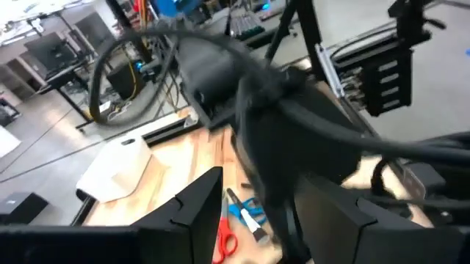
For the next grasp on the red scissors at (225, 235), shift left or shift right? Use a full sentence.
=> Horizontally, the red scissors at (225, 235) is offset from the gripper to the left.
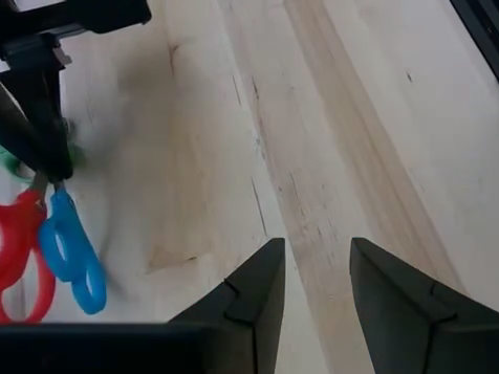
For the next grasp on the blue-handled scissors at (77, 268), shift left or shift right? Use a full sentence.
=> Horizontally, the blue-handled scissors at (77, 268) is offset from the gripper to the left.
